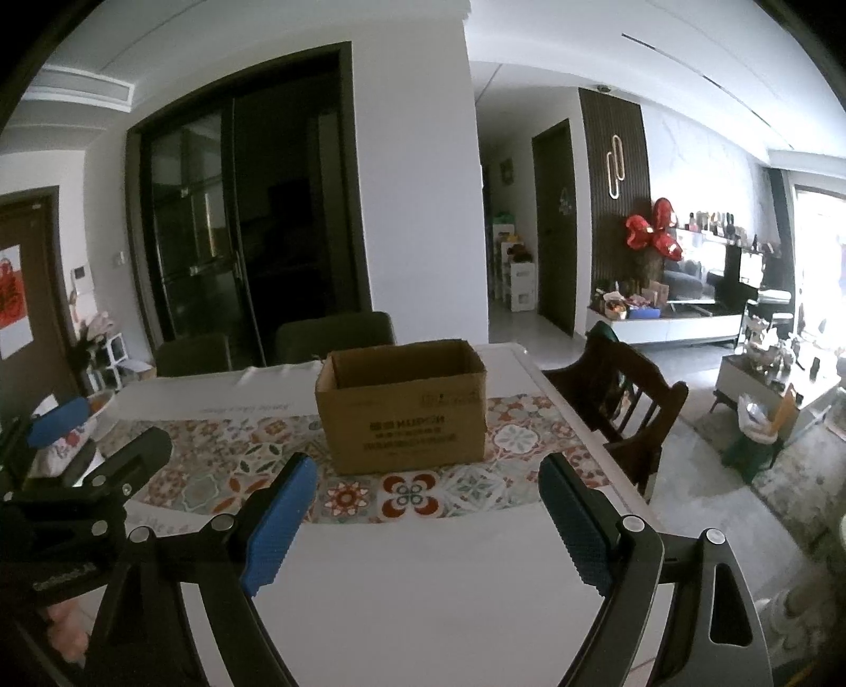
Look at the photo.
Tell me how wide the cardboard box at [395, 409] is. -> The width of the cardboard box at [395, 409] is 22.6 centimetres.
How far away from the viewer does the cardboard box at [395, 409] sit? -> Relative to the camera, the cardboard box at [395, 409] sits at a depth of 42.9 centimetres.
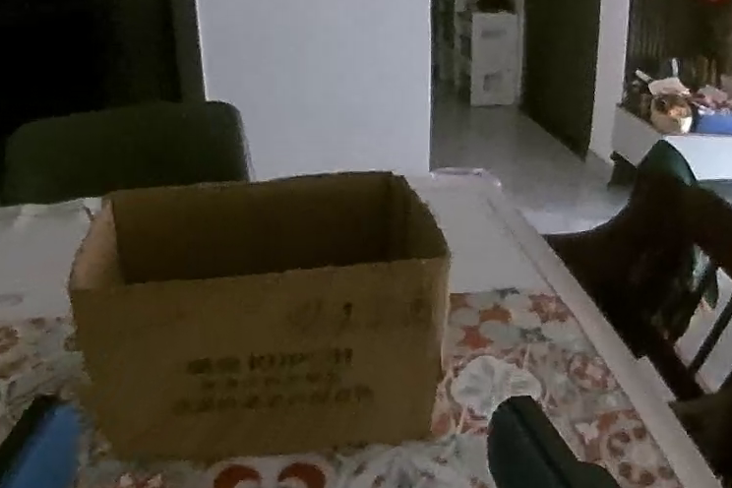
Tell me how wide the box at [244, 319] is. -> The width of the box at [244, 319] is 22.8 centimetres.
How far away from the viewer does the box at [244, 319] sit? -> Relative to the camera, the box at [244, 319] sits at a depth of 35.5 centimetres.
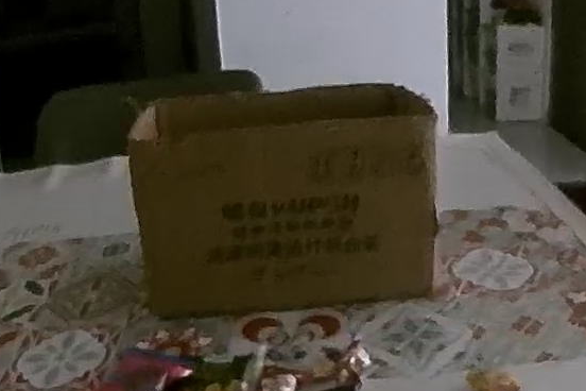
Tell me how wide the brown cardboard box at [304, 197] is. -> The width of the brown cardboard box at [304, 197] is 22.6 centimetres.
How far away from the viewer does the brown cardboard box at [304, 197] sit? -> Relative to the camera, the brown cardboard box at [304, 197] sits at a depth of 48.5 centimetres.
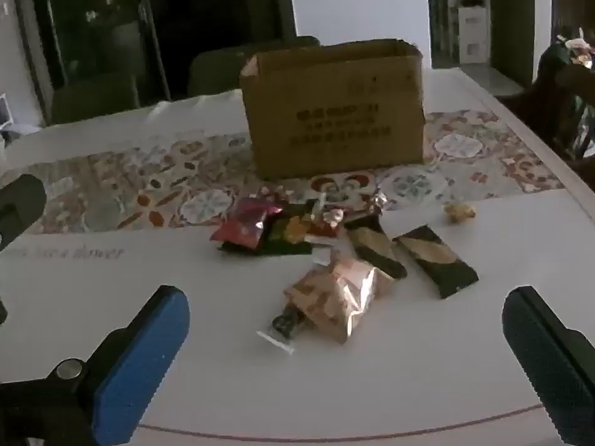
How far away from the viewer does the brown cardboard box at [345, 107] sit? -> Relative to the camera, the brown cardboard box at [345, 107] sits at a depth of 47.9 centimetres.
